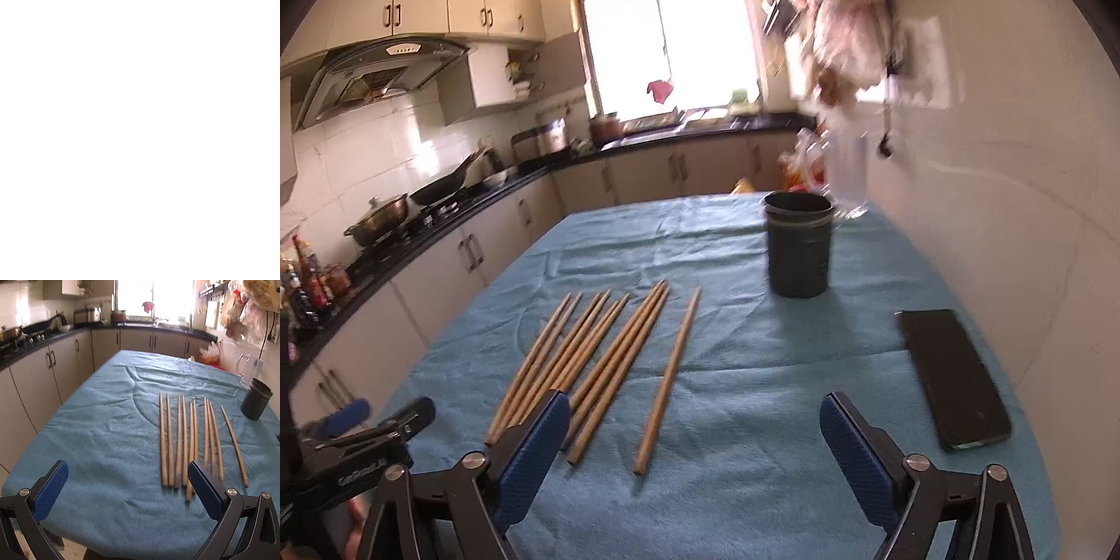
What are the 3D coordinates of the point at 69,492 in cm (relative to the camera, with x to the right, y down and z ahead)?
(-9.0, 9.5, 14.9)

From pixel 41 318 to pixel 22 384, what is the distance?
1100mm

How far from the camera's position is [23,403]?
68.3 cm

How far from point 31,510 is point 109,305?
227.2 cm

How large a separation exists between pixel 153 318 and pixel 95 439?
1874 mm

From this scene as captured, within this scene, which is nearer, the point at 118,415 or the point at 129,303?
the point at 118,415

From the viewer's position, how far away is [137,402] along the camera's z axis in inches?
12.21

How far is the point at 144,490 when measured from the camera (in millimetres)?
166

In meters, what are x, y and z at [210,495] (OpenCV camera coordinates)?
(0.044, 0.046, 0.070)

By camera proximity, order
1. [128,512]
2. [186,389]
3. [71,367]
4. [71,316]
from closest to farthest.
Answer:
[128,512], [186,389], [71,367], [71,316]

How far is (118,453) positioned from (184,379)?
340 mm

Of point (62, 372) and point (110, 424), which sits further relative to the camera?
point (62, 372)

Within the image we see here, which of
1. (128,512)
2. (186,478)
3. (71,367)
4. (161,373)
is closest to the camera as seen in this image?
(128,512)

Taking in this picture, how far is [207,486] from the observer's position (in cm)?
7.5

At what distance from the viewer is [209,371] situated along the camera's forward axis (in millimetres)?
546

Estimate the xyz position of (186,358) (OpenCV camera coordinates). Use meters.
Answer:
(0.532, -0.690, 1.428)

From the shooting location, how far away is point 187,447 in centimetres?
22.4

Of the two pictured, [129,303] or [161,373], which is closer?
[161,373]

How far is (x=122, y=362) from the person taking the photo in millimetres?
495

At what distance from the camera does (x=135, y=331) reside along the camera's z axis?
131.3 cm

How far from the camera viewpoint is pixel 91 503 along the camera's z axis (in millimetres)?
144

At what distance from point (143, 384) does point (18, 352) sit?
86.3 cm

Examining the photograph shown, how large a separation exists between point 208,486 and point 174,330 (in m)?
1.56
